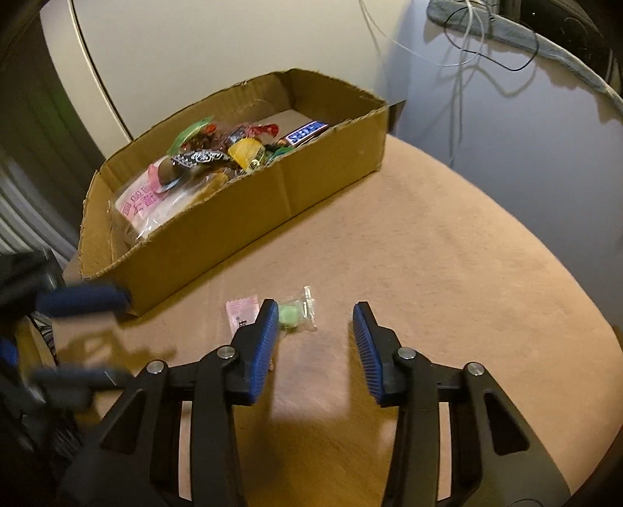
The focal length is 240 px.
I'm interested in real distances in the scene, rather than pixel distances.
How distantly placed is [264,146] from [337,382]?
190 millimetres

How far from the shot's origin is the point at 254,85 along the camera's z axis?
0.760ft

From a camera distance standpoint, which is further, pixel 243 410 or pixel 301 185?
pixel 301 185

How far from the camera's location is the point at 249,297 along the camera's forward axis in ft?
0.49

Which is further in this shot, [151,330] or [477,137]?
[477,137]

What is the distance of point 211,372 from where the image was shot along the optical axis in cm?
6.5

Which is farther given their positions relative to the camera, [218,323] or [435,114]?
[435,114]

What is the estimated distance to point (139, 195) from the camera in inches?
6.11

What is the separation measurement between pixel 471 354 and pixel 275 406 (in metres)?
0.12

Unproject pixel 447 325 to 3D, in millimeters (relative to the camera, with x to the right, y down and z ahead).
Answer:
(83, 48, 125)

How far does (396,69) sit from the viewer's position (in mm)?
437

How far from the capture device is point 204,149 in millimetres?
168

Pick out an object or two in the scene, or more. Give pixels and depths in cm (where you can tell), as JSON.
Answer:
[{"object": "wall", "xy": [194, 46]}, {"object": "cardboard box", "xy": [331, 164], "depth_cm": 15.7}, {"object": "pink packet", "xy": [241, 312], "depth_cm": 14.3}, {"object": "tan table", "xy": [447, 273], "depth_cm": 14.3}]

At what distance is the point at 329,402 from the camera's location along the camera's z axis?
112 millimetres

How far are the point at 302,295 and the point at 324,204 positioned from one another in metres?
0.07

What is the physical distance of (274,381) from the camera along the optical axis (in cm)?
12.1

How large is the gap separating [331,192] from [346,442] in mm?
171

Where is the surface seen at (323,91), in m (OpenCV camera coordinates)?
(0.012, -0.161, 0.214)
